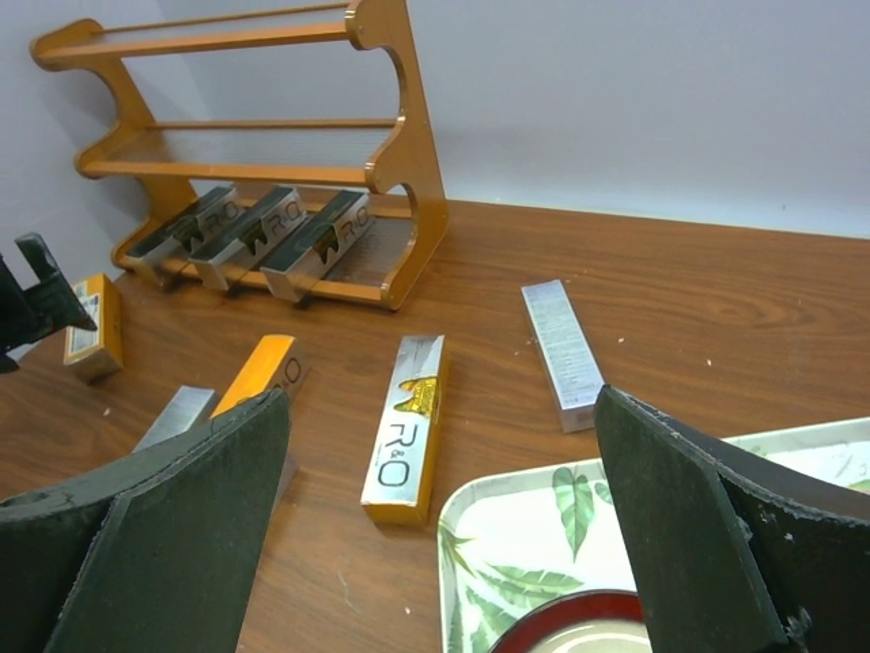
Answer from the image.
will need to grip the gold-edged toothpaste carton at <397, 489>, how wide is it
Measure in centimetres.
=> 5.4 centimeters, roughly.
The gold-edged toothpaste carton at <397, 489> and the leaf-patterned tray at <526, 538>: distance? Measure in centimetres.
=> My estimate is 11.0 centimeters.
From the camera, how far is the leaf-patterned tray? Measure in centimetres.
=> Approximately 42.2 centimeters.
